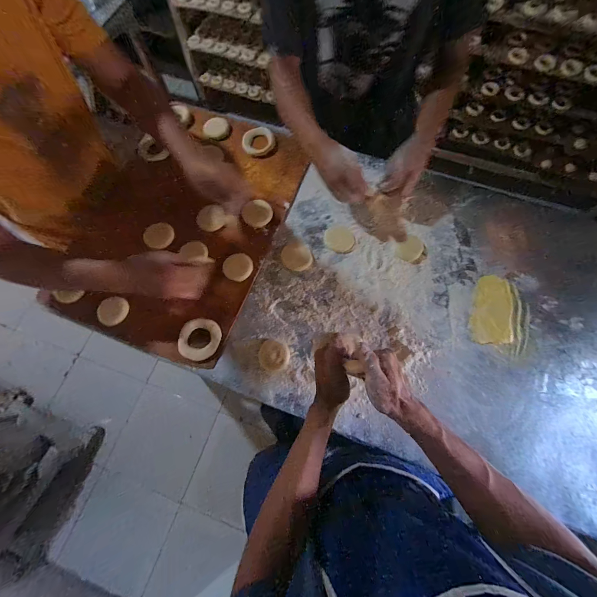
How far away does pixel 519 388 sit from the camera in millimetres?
521

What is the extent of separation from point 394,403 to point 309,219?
44.0 centimetres

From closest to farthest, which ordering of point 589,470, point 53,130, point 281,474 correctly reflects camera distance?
point 281,474 < point 589,470 < point 53,130

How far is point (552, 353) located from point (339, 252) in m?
0.453

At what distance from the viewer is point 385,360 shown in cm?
38.4

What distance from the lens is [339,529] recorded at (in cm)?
38.3

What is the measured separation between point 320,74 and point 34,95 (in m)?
0.564

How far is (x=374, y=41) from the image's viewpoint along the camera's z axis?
574 millimetres

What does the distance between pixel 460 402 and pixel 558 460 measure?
185 mm

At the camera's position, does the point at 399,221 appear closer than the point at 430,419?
No

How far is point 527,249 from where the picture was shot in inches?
23.51

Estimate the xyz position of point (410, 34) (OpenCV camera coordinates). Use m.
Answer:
(0.219, -0.516, 0.554)

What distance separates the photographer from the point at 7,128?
0.506 metres

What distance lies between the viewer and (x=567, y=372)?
0.532m

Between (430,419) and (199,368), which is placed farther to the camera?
(199,368)

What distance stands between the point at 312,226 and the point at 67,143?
54.2 cm

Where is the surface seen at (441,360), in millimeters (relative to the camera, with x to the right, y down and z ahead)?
(276, 119, 548)

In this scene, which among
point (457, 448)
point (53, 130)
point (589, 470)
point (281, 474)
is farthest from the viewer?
point (53, 130)

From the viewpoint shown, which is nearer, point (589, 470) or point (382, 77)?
point (589, 470)

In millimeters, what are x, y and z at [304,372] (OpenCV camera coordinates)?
(11, 143, 547)

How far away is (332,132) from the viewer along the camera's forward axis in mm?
698

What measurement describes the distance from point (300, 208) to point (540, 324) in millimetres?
554

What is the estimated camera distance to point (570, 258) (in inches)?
23.02
